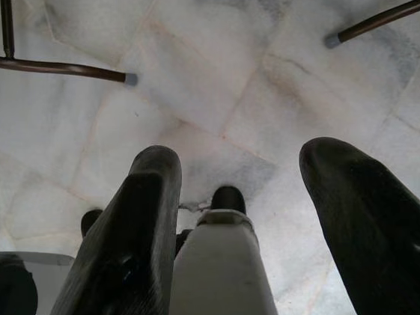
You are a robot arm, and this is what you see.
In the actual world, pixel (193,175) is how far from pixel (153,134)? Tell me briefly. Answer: Around 126 millimetres.
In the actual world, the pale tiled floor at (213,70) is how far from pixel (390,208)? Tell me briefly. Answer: Around 620 millimetres.
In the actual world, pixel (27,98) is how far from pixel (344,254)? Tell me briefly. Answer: Around 773 millimetres.
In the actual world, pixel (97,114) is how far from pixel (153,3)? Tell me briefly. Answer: Around 279 millimetres.
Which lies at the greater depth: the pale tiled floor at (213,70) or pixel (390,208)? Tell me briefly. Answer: The pale tiled floor at (213,70) is further.
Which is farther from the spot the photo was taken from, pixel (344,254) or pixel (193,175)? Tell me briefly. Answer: That's pixel (193,175).
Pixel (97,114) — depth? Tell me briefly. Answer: Around 670 millimetres.
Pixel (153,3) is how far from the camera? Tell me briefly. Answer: Looks like 664 millimetres.
